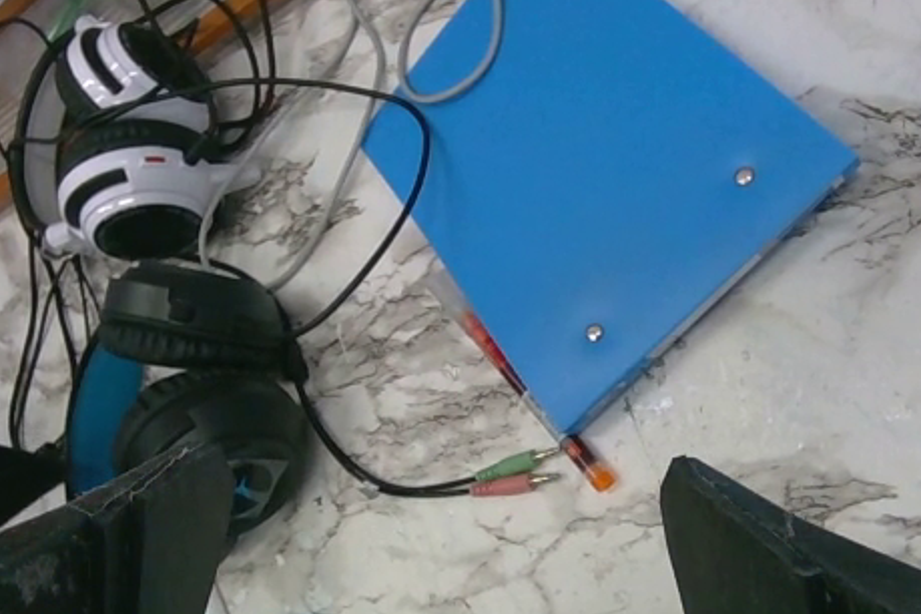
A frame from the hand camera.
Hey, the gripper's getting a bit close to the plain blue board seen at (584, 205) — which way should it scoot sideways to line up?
right
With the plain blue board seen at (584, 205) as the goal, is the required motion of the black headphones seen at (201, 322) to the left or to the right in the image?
right
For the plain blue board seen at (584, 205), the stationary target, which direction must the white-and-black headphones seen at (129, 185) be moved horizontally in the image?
right
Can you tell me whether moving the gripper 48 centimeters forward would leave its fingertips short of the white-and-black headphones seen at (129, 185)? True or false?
false
